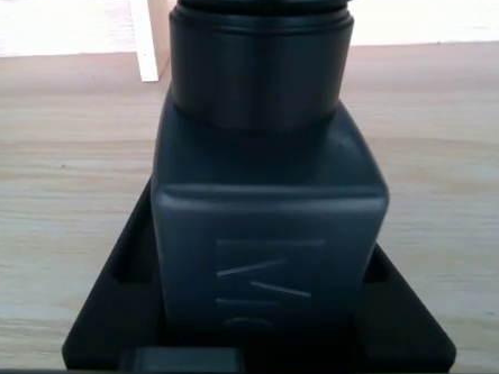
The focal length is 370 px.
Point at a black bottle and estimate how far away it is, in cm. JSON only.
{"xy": [271, 197], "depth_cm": 5.7}
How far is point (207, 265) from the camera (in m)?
0.064
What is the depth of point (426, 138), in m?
0.260
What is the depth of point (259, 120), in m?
0.066
